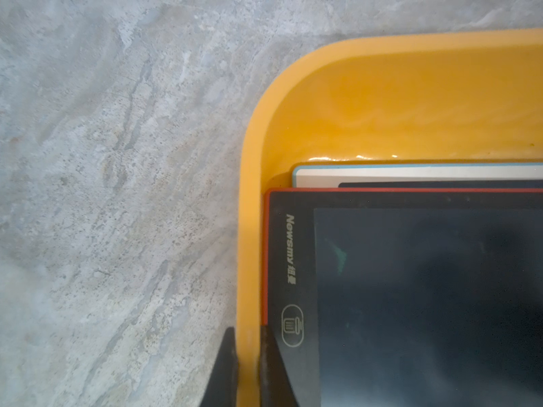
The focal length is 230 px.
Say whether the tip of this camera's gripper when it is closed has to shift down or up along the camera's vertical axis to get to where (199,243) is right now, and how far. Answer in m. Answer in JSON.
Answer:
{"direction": "up", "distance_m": 0.026}

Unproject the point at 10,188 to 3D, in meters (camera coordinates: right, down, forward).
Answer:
(-0.188, -0.010, 0.144)

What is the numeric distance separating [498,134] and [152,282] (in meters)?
0.24

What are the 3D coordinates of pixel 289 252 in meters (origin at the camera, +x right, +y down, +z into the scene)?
(0.010, 0.027, 0.135)

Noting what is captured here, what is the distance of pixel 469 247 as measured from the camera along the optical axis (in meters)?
0.14

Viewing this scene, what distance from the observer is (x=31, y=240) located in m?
0.14

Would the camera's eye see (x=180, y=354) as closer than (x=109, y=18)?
Yes

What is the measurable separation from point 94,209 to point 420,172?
0.22m

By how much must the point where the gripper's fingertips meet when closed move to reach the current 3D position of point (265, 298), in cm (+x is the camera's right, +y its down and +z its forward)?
(0.6, -0.3, 3.0)

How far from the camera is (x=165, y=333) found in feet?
0.46

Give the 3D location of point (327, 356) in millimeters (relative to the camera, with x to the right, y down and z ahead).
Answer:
(29, 75, 123)

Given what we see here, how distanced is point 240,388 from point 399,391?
0.10 meters

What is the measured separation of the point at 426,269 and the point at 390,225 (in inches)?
1.18

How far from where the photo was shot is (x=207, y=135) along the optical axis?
0.16 m

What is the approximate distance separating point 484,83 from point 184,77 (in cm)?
17.9

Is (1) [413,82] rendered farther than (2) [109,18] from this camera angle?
No

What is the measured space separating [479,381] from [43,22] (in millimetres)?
367

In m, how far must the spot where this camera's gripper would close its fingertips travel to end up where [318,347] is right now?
0.05

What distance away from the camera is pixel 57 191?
0.15 metres

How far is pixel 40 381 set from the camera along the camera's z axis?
0.422ft

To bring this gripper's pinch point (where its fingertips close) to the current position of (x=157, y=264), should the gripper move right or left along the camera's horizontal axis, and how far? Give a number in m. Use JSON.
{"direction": "left", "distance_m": 0.067}

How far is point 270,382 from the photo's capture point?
65 millimetres

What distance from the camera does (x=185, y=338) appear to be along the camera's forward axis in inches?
5.48

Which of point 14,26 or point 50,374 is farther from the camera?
point 14,26

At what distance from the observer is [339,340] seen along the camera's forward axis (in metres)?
0.13
